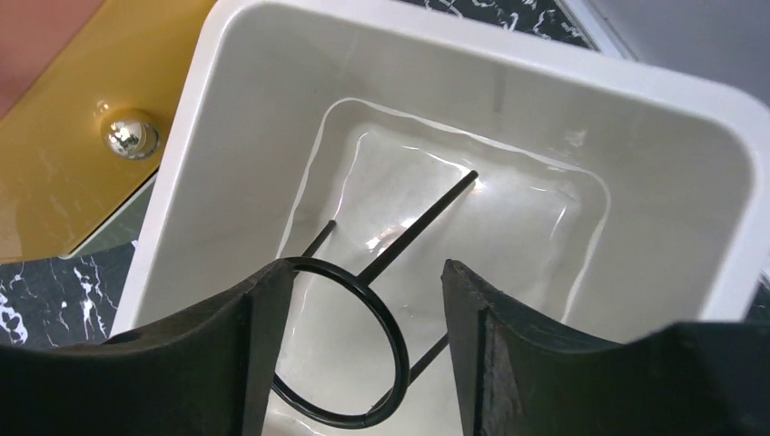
Query: Give the along-axis distance from the fingertip plane to the white plastic tub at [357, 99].
Result: about 134 mm
Query: Where does the white plastic tub sit laterally compared with the fingertips?
Result: 8 mm left
